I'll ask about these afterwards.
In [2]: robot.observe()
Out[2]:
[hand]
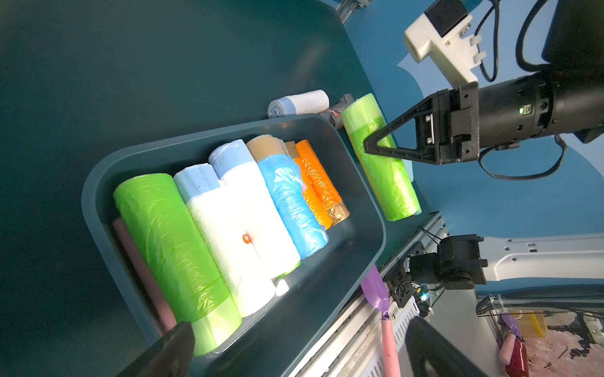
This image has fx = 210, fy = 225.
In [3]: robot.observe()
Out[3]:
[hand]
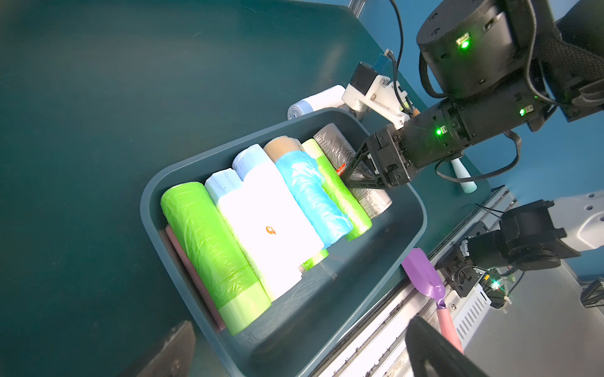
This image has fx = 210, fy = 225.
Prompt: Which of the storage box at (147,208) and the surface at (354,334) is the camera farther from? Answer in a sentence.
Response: Of the storage box at (147,208) and the surface at (354,334), the one sitting further away is the surface at (354,334).

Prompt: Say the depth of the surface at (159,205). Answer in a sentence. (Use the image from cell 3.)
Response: The z-distance from the camera to the surface at (159,205) is 22.8 cm.

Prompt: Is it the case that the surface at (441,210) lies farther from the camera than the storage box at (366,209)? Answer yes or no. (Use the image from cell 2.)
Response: yes

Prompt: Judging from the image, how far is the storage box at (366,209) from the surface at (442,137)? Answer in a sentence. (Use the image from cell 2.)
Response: A string stretched from the storage box at (366,209) to the surface at (442,137) would measure 19.0 cm.

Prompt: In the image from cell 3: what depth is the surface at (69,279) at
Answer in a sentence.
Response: By my estimate, the surface at (69,279) is 22.3 cm from the camera.

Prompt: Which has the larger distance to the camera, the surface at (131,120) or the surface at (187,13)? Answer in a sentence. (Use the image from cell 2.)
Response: As for the surface at (131,120) and the surface at (187,13), the farther away is the surface at (187,13).

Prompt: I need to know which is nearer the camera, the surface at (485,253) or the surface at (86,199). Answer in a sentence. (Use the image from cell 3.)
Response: Of the surface at (86,199) and the surface at (485,253), the one nearer the lens is the surface at (86,199).

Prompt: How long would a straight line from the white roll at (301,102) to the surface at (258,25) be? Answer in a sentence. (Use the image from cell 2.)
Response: A string stretched from the white roll at (301,102) to the surface at (258,25) would measure 20.2 cm.

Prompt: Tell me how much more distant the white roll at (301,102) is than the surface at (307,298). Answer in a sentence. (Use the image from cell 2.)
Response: Along the optical axis, the white roll at (301,102) is offset behind the surface at (307,298) by 8.4 cm.

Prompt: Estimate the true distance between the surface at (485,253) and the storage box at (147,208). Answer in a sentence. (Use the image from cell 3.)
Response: The real-world distance between the surface at (485,253) and the storage box at (147,208) is approximately 53.6 cm.

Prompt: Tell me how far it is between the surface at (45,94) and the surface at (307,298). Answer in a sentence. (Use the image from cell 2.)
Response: Measured point to point, the surface at (45,94) and the surface at (307,298) are 36.7 cm apart.

